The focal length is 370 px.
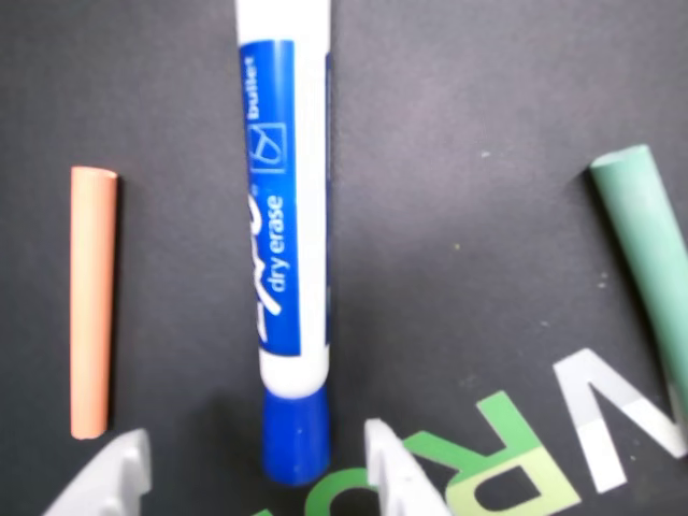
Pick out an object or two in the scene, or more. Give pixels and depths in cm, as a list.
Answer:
- dark mat (484,87): 7.9 cm
- blue marker (285,215): 7.6 cm

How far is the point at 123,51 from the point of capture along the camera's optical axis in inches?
3.54

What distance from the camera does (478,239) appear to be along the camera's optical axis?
0.087 m

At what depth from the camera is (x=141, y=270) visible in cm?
10.5

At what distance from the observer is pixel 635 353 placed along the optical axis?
3.44 inches

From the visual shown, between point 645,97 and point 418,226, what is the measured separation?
0.169ft

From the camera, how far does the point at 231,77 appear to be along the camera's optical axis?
88 mm

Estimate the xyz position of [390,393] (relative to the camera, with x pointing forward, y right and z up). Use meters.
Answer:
(0.101, 0.013, -0.035)

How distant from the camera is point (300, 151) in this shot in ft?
0.241

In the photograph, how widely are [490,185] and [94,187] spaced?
3.80 inches

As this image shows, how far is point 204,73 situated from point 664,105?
0.099 m

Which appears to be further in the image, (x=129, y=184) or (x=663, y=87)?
(x=129, y=184)

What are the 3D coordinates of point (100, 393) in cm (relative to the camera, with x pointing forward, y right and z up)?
(11.2, -7.2, -3.9)

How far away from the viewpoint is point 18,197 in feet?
0.345

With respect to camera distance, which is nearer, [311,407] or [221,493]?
[311,407]

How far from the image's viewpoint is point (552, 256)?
8.5cm

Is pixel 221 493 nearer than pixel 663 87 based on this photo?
No
